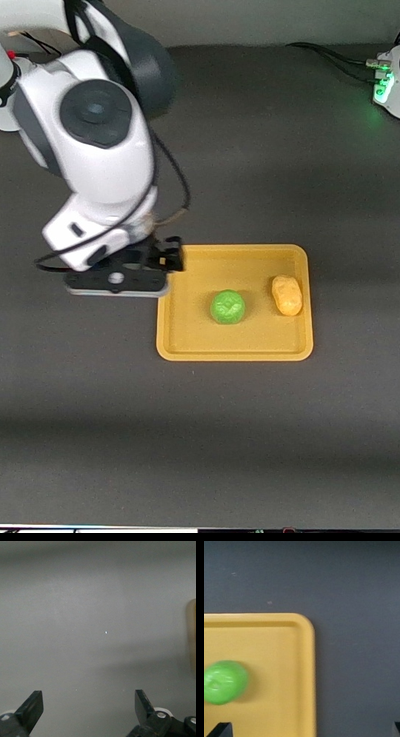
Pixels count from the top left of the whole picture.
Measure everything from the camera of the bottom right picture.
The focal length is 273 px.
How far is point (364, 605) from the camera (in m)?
0.500
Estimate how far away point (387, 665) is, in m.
0.508
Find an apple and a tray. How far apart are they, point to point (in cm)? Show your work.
Apple: pixel (223, 682), depth ≈ 43.1 cm
Tray: pixel (275, 650), depth ≈ 49.1 cm
Offset in the image plane ≈ 8.7 cm
Depth offset = 49.1 - 43.1 = 6.0 cm
Total distance = √(offset in the image plane² + depth offset²) = √(8.7² + 6.0²) = 10.6 cm
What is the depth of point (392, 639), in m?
0.506
